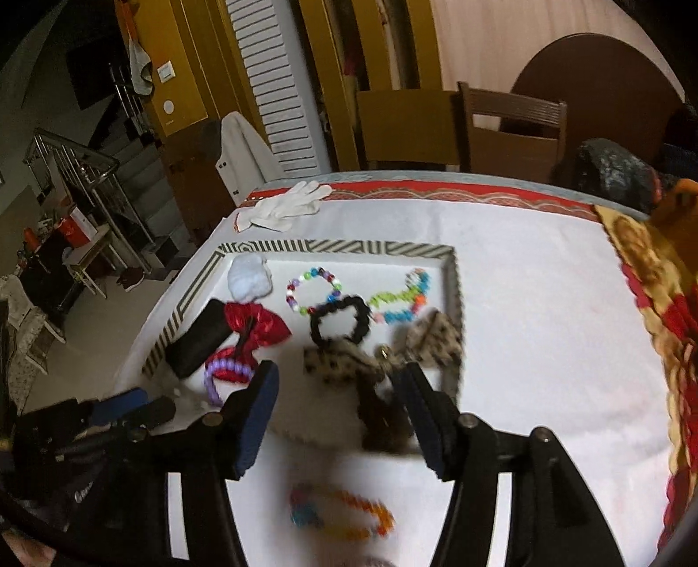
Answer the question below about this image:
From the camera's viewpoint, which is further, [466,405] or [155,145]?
[155,145]

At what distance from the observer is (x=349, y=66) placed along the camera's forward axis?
78.7cm

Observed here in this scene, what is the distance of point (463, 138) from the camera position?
74.4 centimetres

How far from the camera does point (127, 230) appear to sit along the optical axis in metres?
1.683

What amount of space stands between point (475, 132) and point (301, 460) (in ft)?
2.935

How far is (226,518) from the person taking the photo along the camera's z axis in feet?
0.127

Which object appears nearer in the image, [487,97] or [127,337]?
[487,97]

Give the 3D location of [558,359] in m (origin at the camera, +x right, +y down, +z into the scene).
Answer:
(0.222, 0.075, 0.213)

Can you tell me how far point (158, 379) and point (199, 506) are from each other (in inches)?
11.87

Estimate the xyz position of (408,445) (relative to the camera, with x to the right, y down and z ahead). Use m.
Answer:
(0.048, 0.126, 0.182)

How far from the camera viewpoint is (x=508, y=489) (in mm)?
145

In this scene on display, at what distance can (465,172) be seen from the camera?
812 mm

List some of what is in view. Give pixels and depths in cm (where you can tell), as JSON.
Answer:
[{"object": "white glove", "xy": [287, 202], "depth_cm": 48.8}, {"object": "red bow", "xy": [261, 326], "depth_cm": 28.2}, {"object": "multicolour bead bracelet", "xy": [314, 289]}, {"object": "striped-rim tray", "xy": [451, 269], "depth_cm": 29.3}, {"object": "bright bead string", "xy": [398, 300]}, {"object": "patterned orange cloth", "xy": [659, 305]}]

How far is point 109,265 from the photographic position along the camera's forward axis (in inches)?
82.08

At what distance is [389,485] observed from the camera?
0.560ft

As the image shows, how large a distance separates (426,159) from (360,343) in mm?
820

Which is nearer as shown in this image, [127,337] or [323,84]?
[323,84]

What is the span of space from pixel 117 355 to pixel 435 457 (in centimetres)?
204.8
